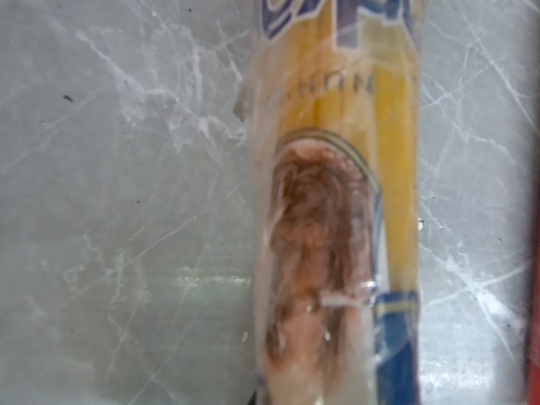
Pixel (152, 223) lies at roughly 131 mm from the camera.
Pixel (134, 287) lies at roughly 133 mm from the camera.
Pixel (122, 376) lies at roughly 134 mm from the camera.
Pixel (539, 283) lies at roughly 105 mm from the camera.
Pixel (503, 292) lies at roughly 113 mm from the camera.
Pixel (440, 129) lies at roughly 115 mm from the camera.
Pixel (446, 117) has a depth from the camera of 115 mm.
